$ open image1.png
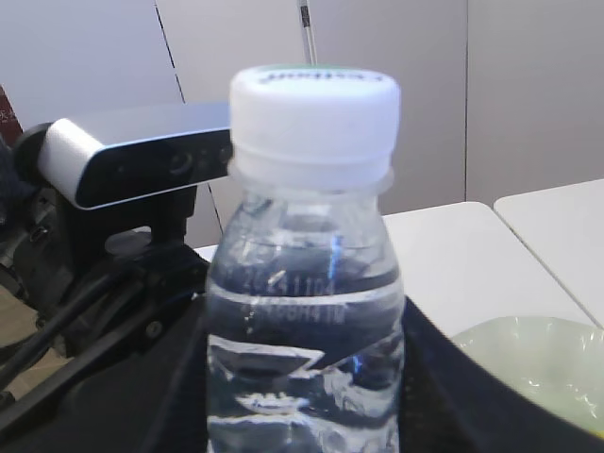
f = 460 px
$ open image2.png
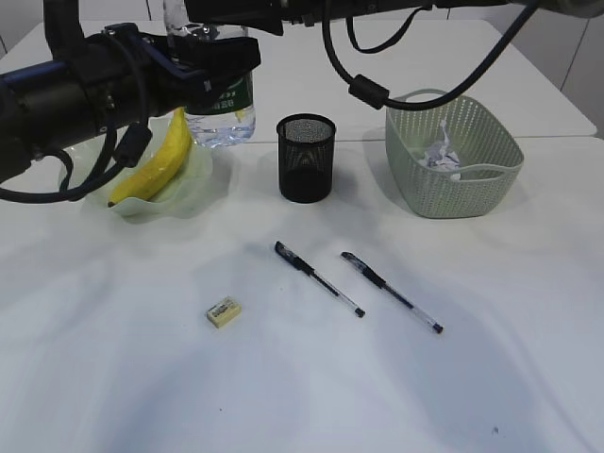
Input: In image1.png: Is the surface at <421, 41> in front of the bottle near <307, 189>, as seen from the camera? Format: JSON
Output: {"answer": false}
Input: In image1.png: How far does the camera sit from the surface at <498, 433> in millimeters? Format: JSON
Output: {"answer_mm": 62}
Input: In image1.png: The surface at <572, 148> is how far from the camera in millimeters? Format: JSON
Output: {"answer_mm": 1194}
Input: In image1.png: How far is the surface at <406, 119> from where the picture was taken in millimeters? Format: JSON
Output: {"answer_mm": 1344}
